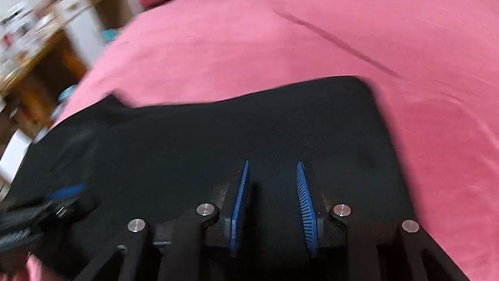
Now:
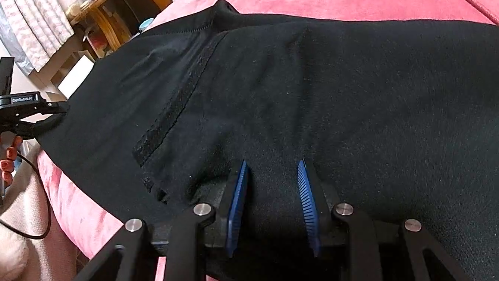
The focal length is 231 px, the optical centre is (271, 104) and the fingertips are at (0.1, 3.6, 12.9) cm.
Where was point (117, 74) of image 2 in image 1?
[46, 165]
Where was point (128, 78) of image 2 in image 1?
[55, 167]
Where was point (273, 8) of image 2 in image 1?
[154, 90]
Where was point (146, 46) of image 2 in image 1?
[62, 139]
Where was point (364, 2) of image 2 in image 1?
[227, 70]
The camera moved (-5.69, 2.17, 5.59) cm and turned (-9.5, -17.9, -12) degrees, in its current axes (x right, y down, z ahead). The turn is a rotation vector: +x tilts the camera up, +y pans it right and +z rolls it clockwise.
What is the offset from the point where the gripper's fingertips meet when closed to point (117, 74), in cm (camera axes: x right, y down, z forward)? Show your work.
Match in image 1: (46, 165)
Lens distortion: too large to triangulate
Estimated depth ≈ 24.9 cm
Right of the camera ≈ -20.0 cm
Down from the camera ≈ -3.9 cm
From the fingertips = (right, down, depth) - fingertips = (-20.0, -3.9, 24.9) - (0.1, 3.6, 12.9) = (-20.1, -7.5, 12.0) cm
Would closing now pinch that exact spot? no
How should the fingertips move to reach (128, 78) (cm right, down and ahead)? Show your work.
Match in image 1: (55, 167)
Lens distortion: too large to triangulate
Estimated depth ≈ 23.6 cm
Right of the camera ≈ -17.1 cm
Down from the camera ≈ -3.2 cm
From the fingertips = (right, down, depth) - fingertips = (-17.1, -3.2, 23.6) - (0.1, 3.6, 12.9) = (-17.2, -6.8, 10.7) cm
Would closing now pinch that exact spot? no
